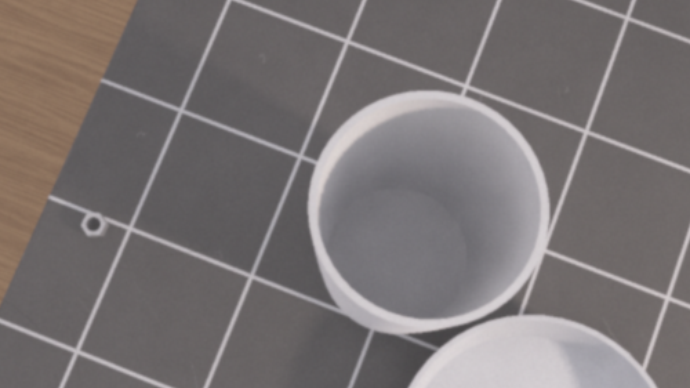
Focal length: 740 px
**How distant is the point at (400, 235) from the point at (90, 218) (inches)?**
6 in

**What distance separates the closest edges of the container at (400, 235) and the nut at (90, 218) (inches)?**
4 in

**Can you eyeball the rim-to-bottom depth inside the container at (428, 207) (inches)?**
5 in

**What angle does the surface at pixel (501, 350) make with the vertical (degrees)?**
90°

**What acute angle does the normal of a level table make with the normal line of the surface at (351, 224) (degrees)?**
0°

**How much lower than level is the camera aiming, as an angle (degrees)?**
78°

